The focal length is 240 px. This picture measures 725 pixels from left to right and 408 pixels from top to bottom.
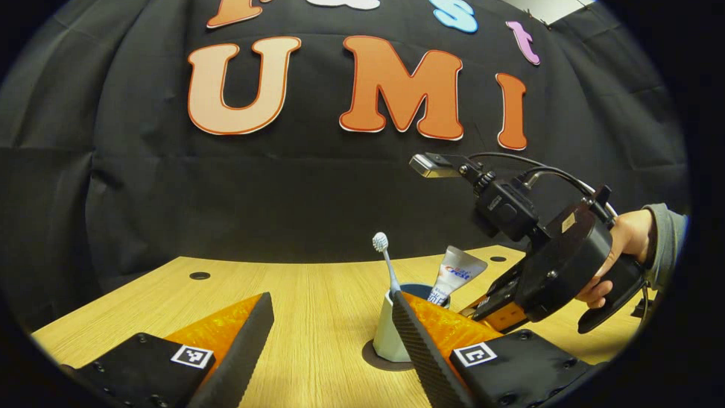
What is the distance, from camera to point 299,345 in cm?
32.1

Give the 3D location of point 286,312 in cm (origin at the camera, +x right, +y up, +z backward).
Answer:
(-14.6, -25.4, -42.0)

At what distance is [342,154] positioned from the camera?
615 millimetres

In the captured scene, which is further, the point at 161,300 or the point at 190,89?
the point at 190,89

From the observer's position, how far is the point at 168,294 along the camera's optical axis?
1.225 ft

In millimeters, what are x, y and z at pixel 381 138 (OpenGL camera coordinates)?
(56, 202, -630)

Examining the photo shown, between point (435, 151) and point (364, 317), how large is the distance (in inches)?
21.20

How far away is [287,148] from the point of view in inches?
22.72

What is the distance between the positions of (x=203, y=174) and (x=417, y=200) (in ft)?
2.046

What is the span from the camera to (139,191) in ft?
1.548

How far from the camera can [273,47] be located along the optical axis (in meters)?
0.493

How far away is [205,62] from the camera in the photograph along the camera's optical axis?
1.488 feet

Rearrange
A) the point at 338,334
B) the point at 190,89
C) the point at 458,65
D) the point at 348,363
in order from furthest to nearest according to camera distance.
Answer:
1. the point at 458,65
2. the point at 190,89
3. the point at 338,334
4. the point at 348,363

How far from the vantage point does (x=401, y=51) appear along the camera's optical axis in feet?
1.890

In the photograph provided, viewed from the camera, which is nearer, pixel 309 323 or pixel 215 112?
pixel 309 323

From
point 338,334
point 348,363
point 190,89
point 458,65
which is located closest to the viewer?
point 348,363

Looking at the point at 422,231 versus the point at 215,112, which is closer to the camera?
the point at 215,112

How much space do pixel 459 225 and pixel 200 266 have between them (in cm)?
83.5

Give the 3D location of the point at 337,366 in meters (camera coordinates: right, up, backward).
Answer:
(-0.025, -0.278, -0.280)

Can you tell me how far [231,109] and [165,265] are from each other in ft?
1.834

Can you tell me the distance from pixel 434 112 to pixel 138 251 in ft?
3.457

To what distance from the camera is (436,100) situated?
2.085 feet

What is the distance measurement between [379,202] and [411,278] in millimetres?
261
